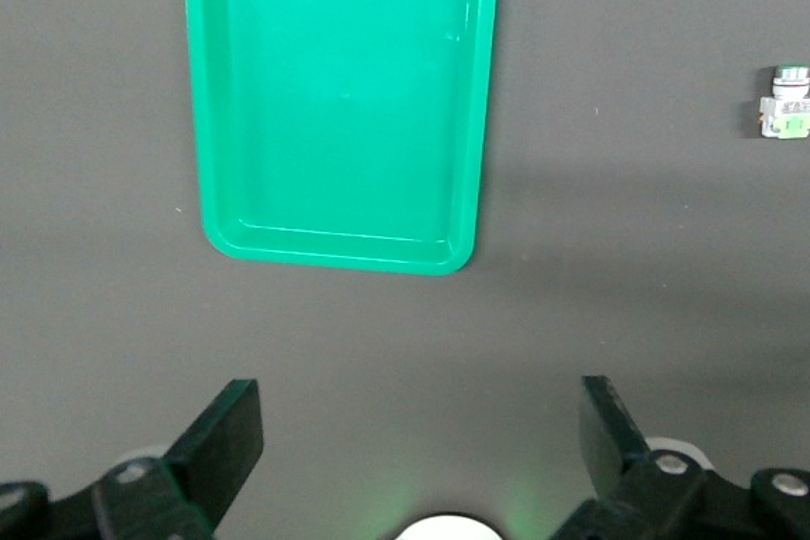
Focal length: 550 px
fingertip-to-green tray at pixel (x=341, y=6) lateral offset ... 3.7in to the left
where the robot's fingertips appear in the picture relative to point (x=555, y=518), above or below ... above
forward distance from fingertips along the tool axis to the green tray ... 13.5in
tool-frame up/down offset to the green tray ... 8.3in up
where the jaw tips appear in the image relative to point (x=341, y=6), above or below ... below
